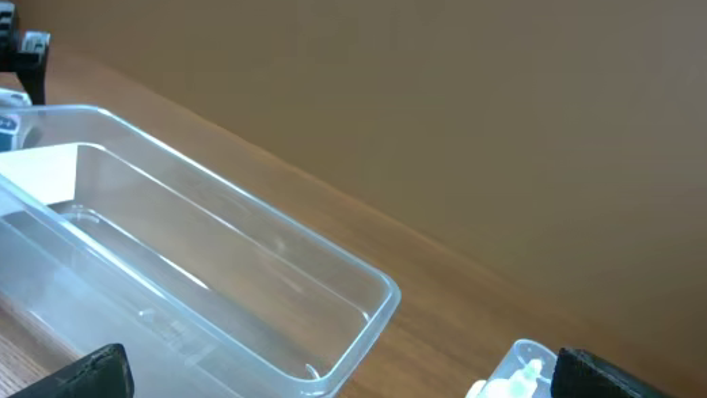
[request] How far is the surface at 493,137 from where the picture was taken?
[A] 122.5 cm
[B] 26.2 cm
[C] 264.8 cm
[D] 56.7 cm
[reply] D
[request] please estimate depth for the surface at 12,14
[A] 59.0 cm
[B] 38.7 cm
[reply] B
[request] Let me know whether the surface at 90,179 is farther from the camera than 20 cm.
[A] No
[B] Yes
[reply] B
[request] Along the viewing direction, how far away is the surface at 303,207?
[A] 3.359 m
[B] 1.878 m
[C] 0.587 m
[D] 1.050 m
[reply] C
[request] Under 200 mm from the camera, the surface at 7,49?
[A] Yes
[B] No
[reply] B
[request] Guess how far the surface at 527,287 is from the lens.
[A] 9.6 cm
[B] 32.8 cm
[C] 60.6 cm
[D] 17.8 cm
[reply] C
